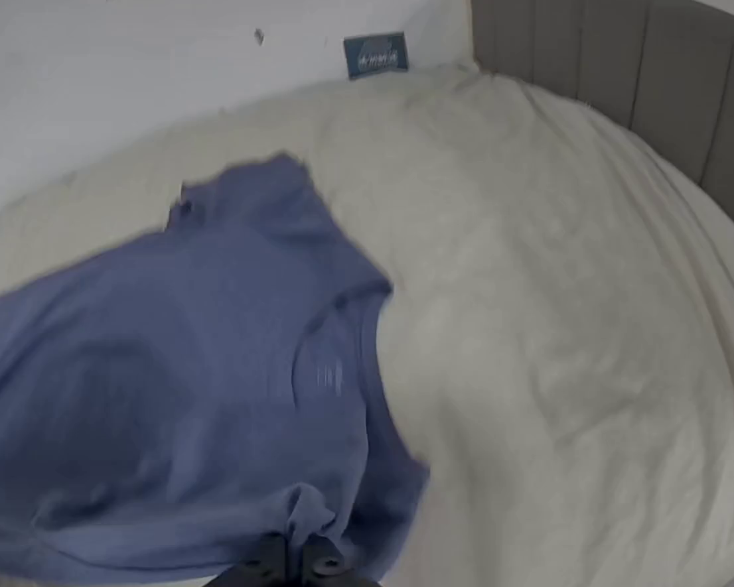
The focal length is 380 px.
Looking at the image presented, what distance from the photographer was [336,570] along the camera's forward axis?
0.071 metres

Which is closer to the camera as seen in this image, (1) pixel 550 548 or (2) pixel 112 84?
(1) pixel 550 548

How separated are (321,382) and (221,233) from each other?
232 millimetres

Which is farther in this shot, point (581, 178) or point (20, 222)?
point (20, 222)

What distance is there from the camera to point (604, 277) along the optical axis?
1.064 ft

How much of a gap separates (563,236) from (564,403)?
0.633 feet

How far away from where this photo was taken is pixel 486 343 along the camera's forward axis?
0.288 meters

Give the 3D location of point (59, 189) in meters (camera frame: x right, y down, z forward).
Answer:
(-0.811, -0.341, 0.787)

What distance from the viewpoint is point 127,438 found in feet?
0.775

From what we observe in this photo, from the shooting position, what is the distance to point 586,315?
298 millimetres

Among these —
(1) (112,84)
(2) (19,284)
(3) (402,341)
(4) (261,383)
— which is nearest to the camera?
(4) (261,383)

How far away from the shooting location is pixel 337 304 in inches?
12.76

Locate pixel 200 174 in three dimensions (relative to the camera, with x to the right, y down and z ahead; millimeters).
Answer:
(-268, -211, 580)

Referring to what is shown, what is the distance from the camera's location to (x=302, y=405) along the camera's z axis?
0.257 meters

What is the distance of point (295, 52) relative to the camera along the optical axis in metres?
0.947

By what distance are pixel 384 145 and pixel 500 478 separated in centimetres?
47.3

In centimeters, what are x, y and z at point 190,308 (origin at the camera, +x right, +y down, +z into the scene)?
(-16.4, 1.0, 32.7)

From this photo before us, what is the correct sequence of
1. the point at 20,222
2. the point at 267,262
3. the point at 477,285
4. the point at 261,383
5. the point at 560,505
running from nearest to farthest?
the point at 560,505 → the point at 261,383 → the point at 477,285 → the point at 267,262 → the point at 20,222

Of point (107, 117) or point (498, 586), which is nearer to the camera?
point (498, 586)

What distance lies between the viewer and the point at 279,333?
0.994 feet

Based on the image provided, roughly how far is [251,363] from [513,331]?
212mm

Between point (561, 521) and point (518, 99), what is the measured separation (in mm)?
718

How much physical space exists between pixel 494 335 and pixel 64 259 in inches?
23.86
